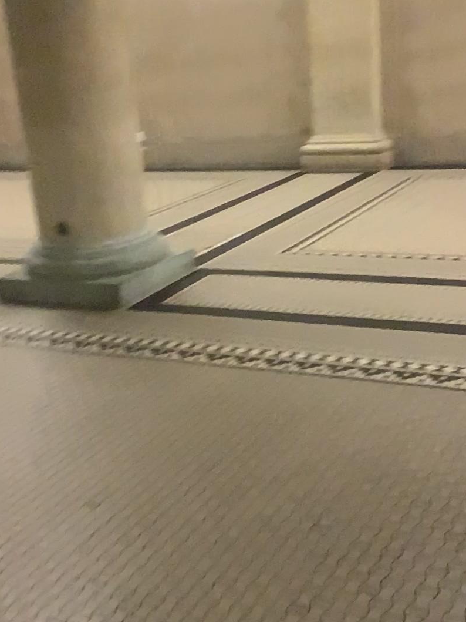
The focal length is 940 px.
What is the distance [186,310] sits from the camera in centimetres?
418

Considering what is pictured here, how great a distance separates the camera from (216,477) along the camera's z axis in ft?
8.76

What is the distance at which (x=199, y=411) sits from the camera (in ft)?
10.3

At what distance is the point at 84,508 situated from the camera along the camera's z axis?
2.55m

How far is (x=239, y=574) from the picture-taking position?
2184 millimetres

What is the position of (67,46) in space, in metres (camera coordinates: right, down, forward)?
(-0.75, -1.19, 4.20)

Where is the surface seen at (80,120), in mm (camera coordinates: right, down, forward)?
(-714, -890, 4374)

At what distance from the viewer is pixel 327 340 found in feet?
12.1

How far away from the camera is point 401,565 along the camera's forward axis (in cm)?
216

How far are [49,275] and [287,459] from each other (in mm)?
2054

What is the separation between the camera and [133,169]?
4569 mm

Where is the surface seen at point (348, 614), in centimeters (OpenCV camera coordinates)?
(24, 64, 200)

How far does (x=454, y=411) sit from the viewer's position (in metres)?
2.97
